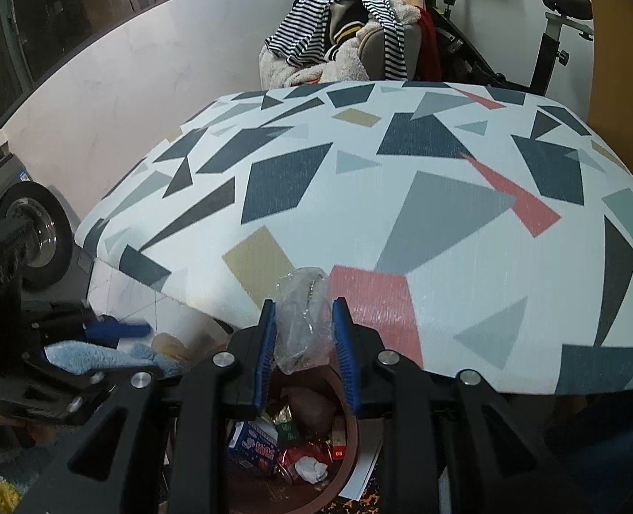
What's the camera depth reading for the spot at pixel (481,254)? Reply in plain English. From where the picture was taken, the spot at pixel (481,254) is about 18.2 cm away.
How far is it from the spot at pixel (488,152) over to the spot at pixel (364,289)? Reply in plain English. A string stretched from the spot at pixel (488,152) to the spot at pixel (364,289) would measure 23.6 cm.
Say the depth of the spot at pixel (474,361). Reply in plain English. The spot at pixel (474,361) lies at roughly 13.9 cm from the camera.
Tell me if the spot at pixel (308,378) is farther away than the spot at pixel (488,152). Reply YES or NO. YES
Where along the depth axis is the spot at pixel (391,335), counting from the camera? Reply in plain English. The distance between the lens and the spot at pixel (391,335) is 16.5 cm.
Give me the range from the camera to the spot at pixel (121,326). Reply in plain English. The z-distance from the camera to the spot at pixel (121,326) is 18.6 cm.
